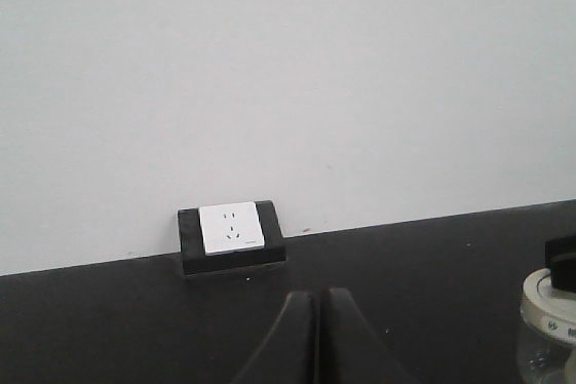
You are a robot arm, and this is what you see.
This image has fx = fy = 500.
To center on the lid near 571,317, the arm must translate right.
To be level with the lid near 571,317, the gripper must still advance 16.4cm.
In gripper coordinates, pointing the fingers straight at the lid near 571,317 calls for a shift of 15.9cm to the right and 11.5cm down.
